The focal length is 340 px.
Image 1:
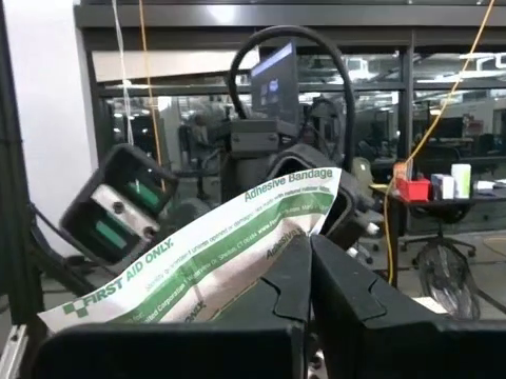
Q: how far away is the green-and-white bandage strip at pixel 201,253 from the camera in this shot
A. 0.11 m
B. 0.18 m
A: A.
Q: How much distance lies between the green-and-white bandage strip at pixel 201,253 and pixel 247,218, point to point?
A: 0.02 m
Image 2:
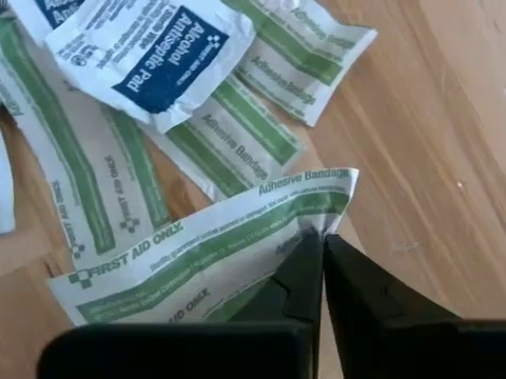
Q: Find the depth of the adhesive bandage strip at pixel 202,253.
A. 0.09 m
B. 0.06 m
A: A.
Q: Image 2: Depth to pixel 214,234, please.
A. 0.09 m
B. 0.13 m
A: A.
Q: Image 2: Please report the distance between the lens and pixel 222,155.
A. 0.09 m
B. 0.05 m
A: A.
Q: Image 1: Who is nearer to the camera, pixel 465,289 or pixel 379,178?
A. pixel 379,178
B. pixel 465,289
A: B.
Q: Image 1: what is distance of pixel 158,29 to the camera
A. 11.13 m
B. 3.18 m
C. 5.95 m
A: B.
